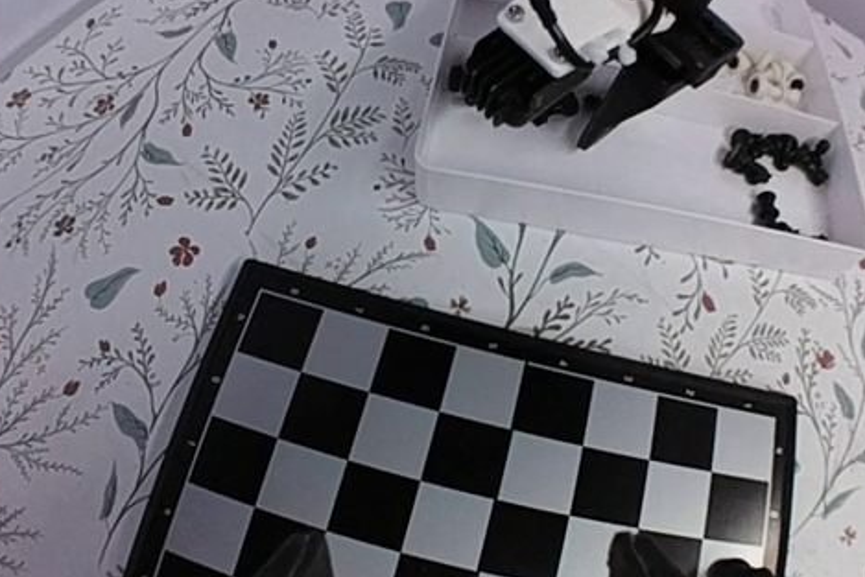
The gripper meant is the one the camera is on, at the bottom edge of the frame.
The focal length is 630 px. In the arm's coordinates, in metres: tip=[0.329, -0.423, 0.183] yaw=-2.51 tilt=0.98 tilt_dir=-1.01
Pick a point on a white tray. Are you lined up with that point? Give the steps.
White tray: at (651, 185)
Going straight down, the gripper lands at: (427, 574)
Gap right in the image ≈ 0.124 m
Gap up in the image ≈ 0.208 m
Image right, in the arm's axes = (cos(yaw), sin(yaw)) = (cos(-2.51), sin(-2.51)) = (-0.807, -0.590)
Image up, in the arm's axes = (-sin(yaw), cos(yaw)) = (0.590, -0.807)
Move = gap right × image right + gap up × image up = 0.124 × (-0.807, -0.590) + 0.208 × (0.590, -0.807) = (0.023, -0.241) m
New position = tip + move = (0.329, -0.423) + (0.023, -0.241) = (0.352, -0.664) m
Distance to move = √(0.023² + (-0.241)²) = 0.242 m
Lined up (within 0.02 m)? 0.242 ≥ 0.02, so no
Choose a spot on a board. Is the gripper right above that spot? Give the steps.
Board: at (467, 461)
Going straight down, the gripper lands at: (427, 574)
Gap right in the image ≈ 0.015 m
Gap up in the image ≈ 0.048 m
Image right, in the arm's axes = (cos(yaw), sin(yaw)) = (cos(-2.51), sin(-2.51)) = (-0.807, -0.590)
Image up, in the arm's axes = (-sin(yaw), cos(yaw)) = (0.590, -0.807)
Move = gap right × image right + gap up × image up = 0.015 × (-0.807, -0.590) + 0.048 × (0.590, -0.807) = (0.016, -0.048) m
New position = tip + move = (0.329, -0.423) + (0.016, -0.048) = (0.345, -0.471) m
Distance to move = √(0.016² + (-0.048)²) = 0.051 m
Lined up (within 0.02 m)? 0.051 ≥ 0.02, so no
